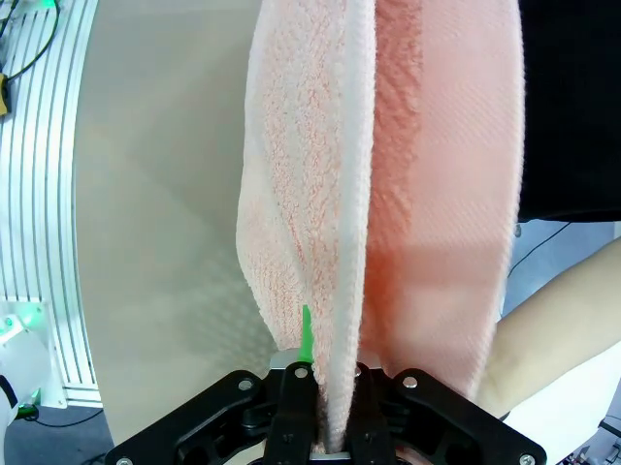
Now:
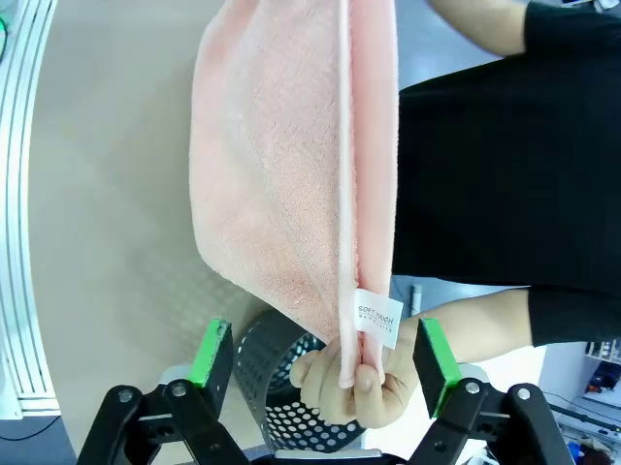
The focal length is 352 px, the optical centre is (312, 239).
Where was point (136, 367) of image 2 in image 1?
[191, 372]
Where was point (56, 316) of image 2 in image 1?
[104, 312]
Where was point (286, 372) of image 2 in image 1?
hidden
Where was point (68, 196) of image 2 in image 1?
[121, 181]
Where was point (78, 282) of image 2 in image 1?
[130, 277]
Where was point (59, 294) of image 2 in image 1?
[109, 289]
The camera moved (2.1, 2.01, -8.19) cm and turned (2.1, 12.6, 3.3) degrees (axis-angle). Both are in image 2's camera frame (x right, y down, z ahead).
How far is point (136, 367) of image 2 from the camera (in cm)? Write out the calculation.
In image 1: (191, 372)
Lens distortion: too large to triangulate
Depth ≈ 52.4 cm
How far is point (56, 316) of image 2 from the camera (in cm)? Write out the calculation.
In image 1: (104, 312)
Lens distortion: too large to triangulate
Depth ≈ 45.2 cm
